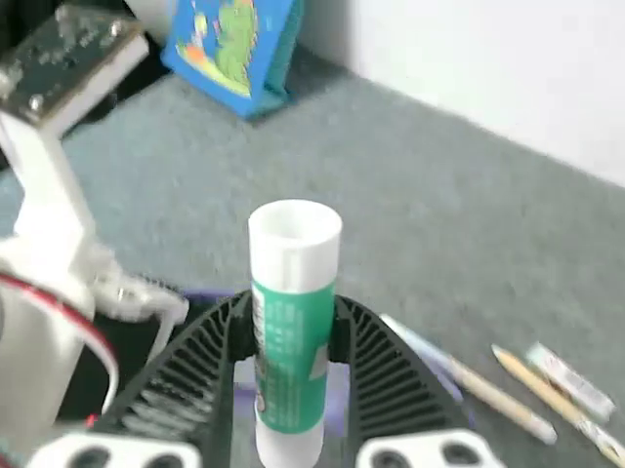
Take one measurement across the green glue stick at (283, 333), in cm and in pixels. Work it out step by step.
True size ~ 2.1 cm
Endpoints: (254, 333), (330, 333)
Size in the image = 330 - 254 = 76 px
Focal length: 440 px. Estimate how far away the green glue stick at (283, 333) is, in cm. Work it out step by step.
Distance from the camera = focal length * true size / size in the image = 440 * 2.1 / 76 = 12.2 cm
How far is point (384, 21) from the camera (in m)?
0.514
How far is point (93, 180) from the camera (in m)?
0.552
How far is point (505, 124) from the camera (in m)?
0.487
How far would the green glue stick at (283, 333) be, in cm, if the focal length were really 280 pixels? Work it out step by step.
Distance from the camera = focal length * true size / size in the image = 280 * 2.1 / 76 = 7.7 cm
